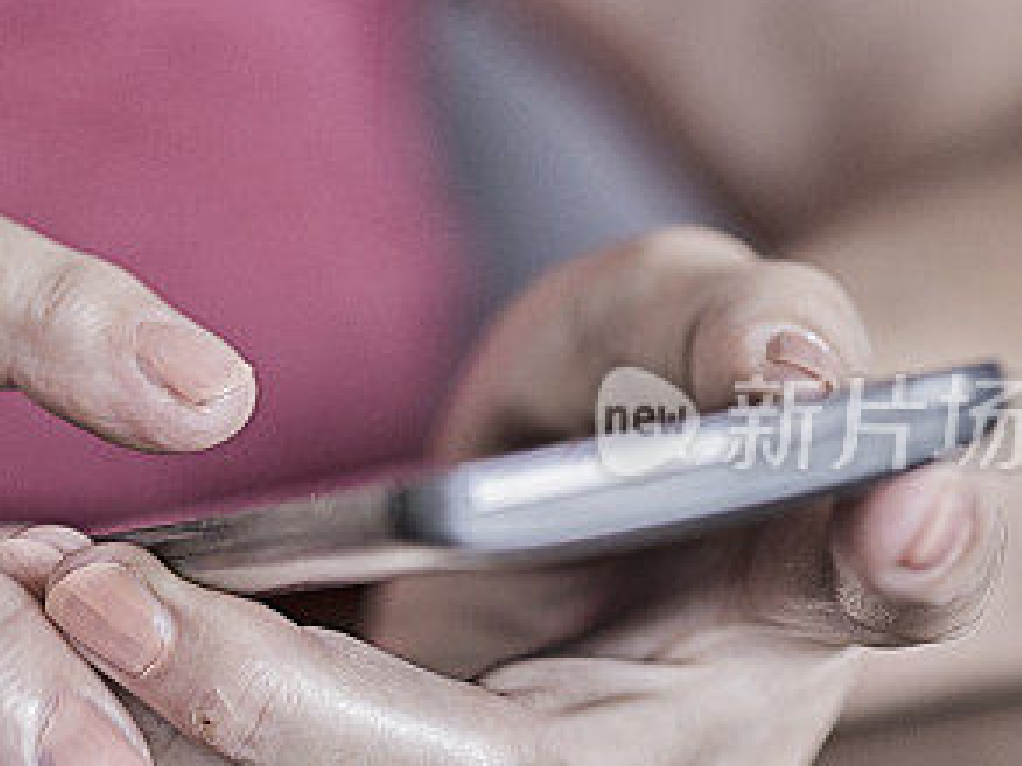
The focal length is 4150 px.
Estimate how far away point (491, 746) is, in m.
0.535
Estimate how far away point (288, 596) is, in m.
0.534
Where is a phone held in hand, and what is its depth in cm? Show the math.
Position in the image: (589, 487)
Endpoints: (113, 536), (1002, 403)
Size in pixels = sqrt((1002 - 113)**2 + (536 - 403)**2) = 899 px
Real size ~ 10.8 cm
Depth = focal length * real size / size in pixels = 4150 * 10.8 / 899 = 49.9 cm
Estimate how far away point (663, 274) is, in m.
0.593
